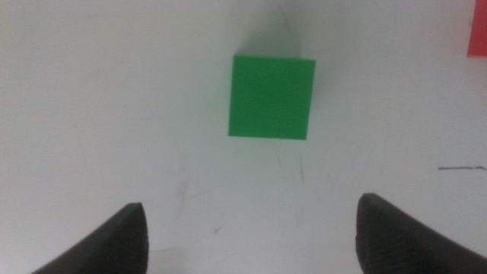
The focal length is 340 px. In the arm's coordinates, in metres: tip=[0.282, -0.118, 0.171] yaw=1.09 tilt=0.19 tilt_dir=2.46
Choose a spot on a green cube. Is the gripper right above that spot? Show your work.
Green cube: pixel (272, 97)
Going straight down, the gripper lands at: (243, 140)
Error right in the image ≈ 0.017 m
Error up in the image ≈ 0.035 m
Image right, in the arm's axes = (cos(yaw), sin(yaw)) = (cos(1.09), sin(1.09)) = (0.462, 0.887)
Image up, in the arm's axes = (-sin(yaw), cos(yaw)) = (-0.887, 0.462)
Move = error right × image right + error up × image up = 0.017 × (0.462, 0.887) + 0.035 × (-0.887, 0.462) = (-0.023, 0.031) m
Target = tip + move = (0.282, -0.118) + (-0.023, 0.031) = (0.259, -0.087) m
Length of the move = √((-0.023)² + 0.031²) = 0.039 m
Lined up (within 0.02 m)? 0.039 ≥ 0.02, so no
